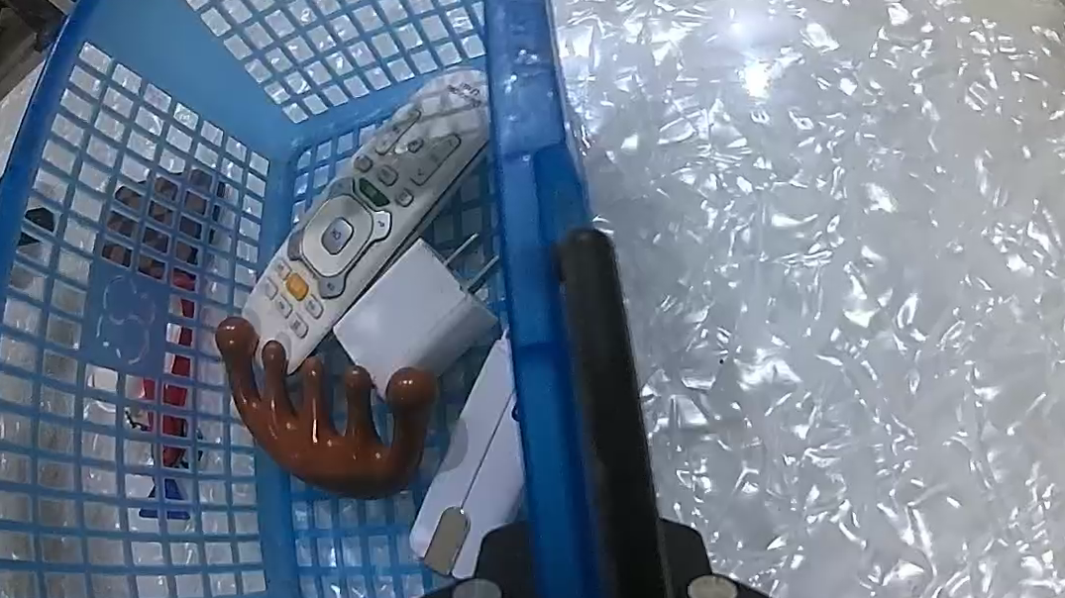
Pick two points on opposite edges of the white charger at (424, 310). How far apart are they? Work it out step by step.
True size ≈ 3.9 cm
Endpoints: (388, 268), (462, 354)
Size in the image = √((462 - 388)² + (354 - 268)²) = 113 px
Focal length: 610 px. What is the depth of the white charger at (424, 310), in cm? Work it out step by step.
Depth = focal length · true size / size in the image = 610 · 3.9 / 113 = 21.1 cm
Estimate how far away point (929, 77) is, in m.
0.218
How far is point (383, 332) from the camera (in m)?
0.193
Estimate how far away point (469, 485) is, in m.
0.185
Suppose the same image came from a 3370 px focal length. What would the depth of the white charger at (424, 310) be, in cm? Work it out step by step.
Depth = focal length · true size / size in the image = 3370 · 3.9 / 113 = 116.3 cm
